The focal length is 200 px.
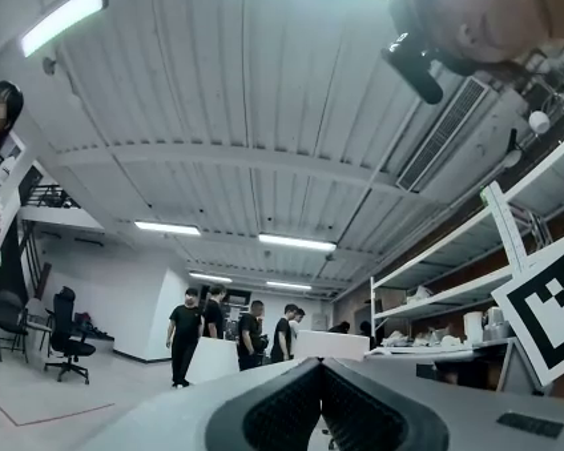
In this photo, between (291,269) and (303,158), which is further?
(291,269)

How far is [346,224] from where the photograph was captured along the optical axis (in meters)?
3.265

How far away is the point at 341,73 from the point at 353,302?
5072 millimetres

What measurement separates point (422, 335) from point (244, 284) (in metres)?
5.361

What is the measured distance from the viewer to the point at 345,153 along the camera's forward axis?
2231 millimetres

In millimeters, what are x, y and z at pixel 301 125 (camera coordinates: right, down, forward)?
(176, -1055, 2060)

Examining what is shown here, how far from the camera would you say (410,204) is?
2.630m

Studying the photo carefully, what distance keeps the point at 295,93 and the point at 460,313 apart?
2.925m

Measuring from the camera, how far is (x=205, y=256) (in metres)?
5.572

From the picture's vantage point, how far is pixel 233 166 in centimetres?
271.2

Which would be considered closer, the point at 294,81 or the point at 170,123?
the point at 294,81

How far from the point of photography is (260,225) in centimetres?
381.8

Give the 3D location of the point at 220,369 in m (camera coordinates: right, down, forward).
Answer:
(-0.252, 0.521, 0.632)

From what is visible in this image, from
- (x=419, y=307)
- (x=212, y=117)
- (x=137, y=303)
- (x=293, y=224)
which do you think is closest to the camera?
(x=419, y=307)

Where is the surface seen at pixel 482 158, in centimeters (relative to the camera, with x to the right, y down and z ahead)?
(189.6, -75.9, 138.1)

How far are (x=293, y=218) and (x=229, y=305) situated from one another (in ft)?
13.836

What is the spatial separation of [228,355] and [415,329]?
2830 mm

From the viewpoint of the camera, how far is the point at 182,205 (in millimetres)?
3572

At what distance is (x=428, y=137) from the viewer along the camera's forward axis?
155.6 cm

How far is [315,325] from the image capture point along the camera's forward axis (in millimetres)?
5640

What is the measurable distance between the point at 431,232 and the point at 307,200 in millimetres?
1915

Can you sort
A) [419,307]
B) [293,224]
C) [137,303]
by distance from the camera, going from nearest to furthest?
1. [419,307]
2. [293,224]
3. [137,303]

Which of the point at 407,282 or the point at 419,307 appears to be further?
the point at 407,282
